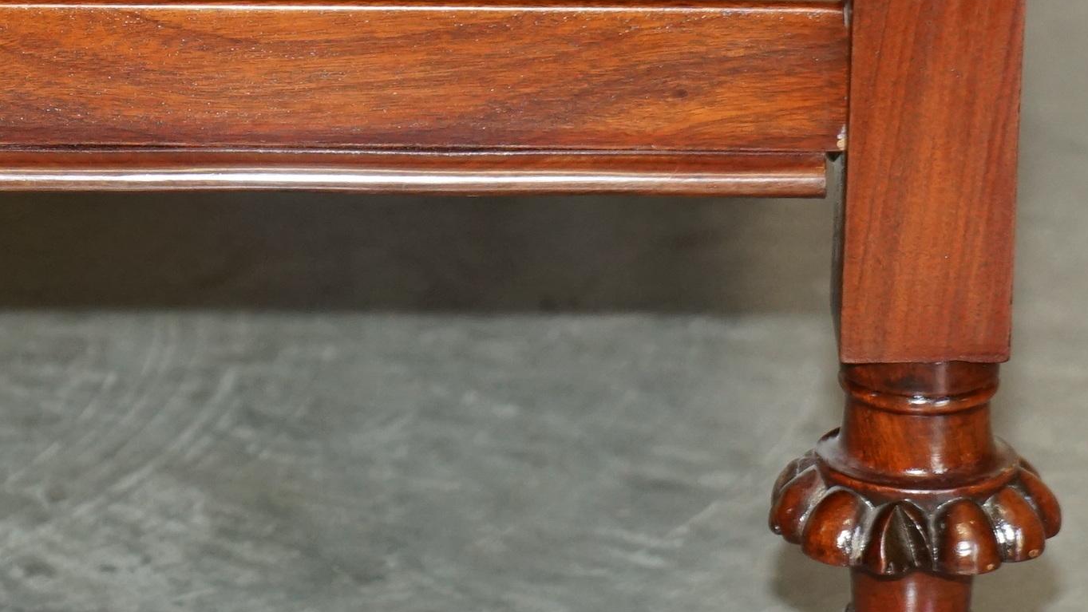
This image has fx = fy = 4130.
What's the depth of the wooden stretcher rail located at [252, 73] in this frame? 1.32 m
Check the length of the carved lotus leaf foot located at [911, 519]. 0.09 m
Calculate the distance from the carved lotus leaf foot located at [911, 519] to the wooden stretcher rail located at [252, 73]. 0.26 m
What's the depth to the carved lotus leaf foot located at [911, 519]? 1.34 m
